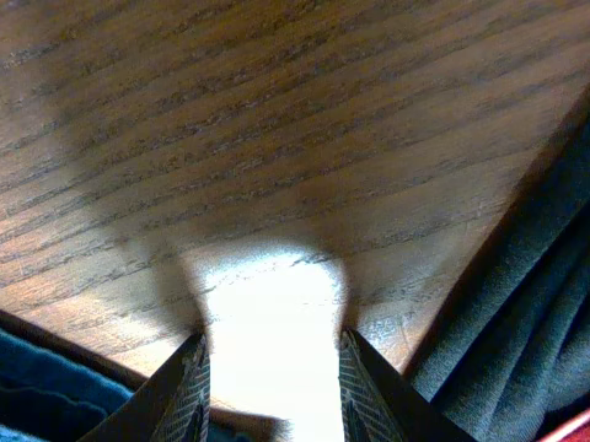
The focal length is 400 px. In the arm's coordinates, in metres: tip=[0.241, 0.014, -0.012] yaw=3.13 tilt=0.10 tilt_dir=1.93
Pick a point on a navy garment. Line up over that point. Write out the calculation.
Navy garment: pixel (536, 337)
Where the gripper would land: (270, 350)
Gap right in the image ≈ 0.053 m
Gap up in the image ≈ 0.018 m
Image right, in the arm's axes = (cos(yaw), sin(yaw)) = (cos(3.13), sin(3.13)) = (-1.000, 0.012)
Image up, in the arm's axes = (-sin(yaw), cos(yaw)) = (-0.012, -1.000)
Move = gap right × image right + gap up × image up = 0.053 × (-1.000, 0.012) + 0.018 × (-0.012, -1.000) = (-0.053, -0.017) m
Goal = tip + move = (0.241, 0.014) + (-0.053, -0.017) = (0.188, -0.003) m
Length of the move = √((-0.053)² + (-0.017)²) = 0.056 m
Lined up before the move (within 0.02 m)? 0.056 ≥ 0.02, so no
